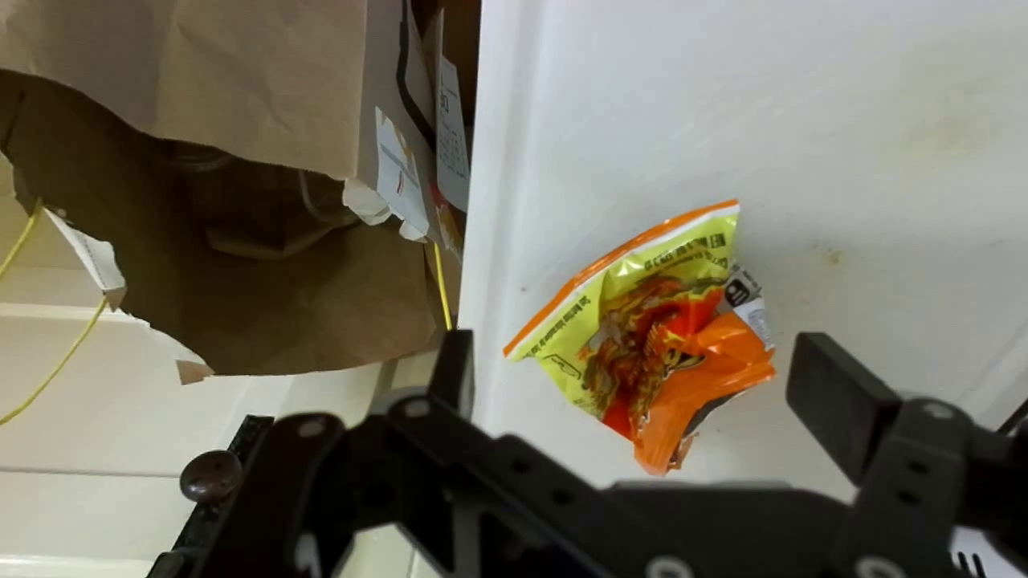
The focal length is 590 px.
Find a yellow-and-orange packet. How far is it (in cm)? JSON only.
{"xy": [647, 342], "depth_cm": 28.2}
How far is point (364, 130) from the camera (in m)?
0.377
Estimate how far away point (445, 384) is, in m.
0.127
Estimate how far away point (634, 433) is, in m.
0.294
